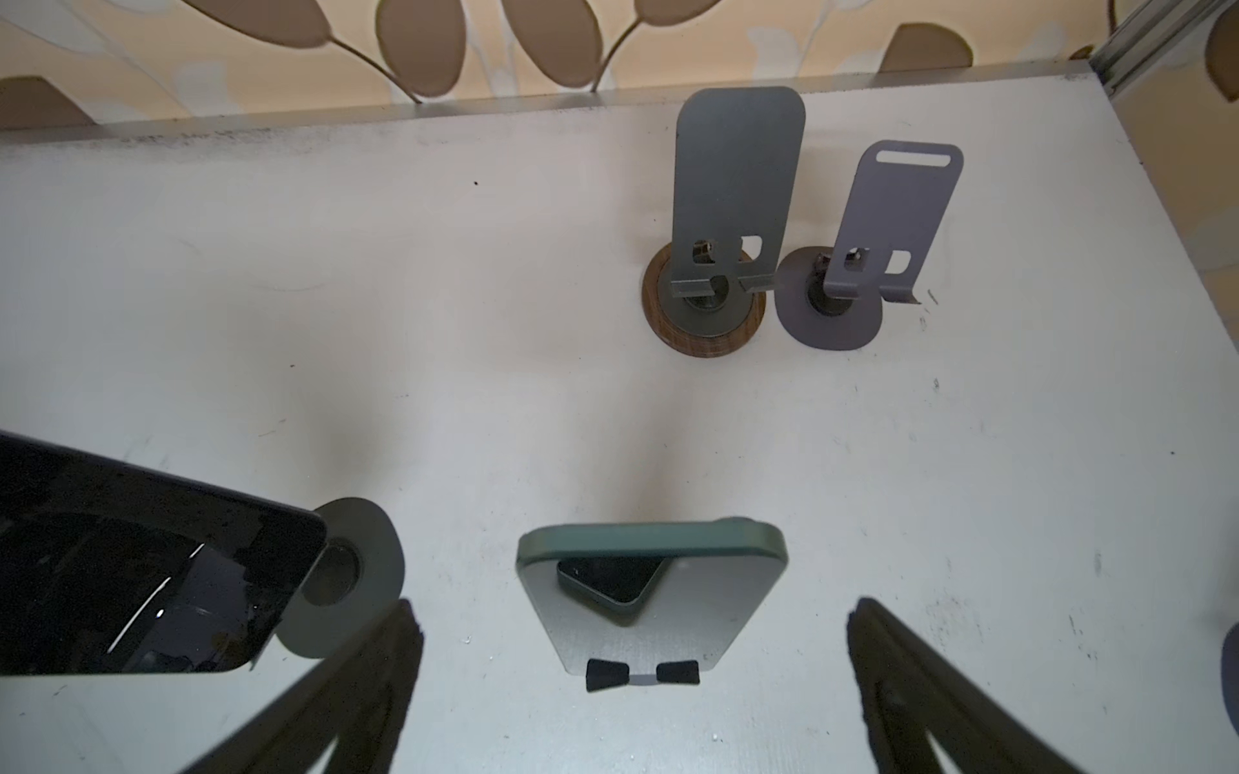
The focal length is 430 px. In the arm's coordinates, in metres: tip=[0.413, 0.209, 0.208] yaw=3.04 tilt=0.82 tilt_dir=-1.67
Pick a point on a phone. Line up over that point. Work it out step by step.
Phone: at (650, 540)
Spot straight below the gripper: (627, 579)
Error right in the image: about 0.005 m
Error up in the image: about 0.018 m
Image right, in the arm's axes = (cos(yaw), sin(yaw)) = (cos(3.04), sin(3.04)) = (-0.995, 0.101)
Image up, in the arm's axes = (-sin(yaw), cos(yaw)) = (-0.101, -0.995)
Move = error right * image right + error up * image up = 0.005 * (-0.995, 0.101) + 0.018 * (-0.101, -0.995) = (-0.007, -0.017) m
Goal = tip + move = (0.413, 0.209) + (-0.007, -0.017) = (0.406, 0.192) m
Distance to move = sqrt((-0.007)^2 + (-0.017)^2) = 0.018 m
Lined up before moving (within 0.02 m)? 0.018 < 0.02, so yes
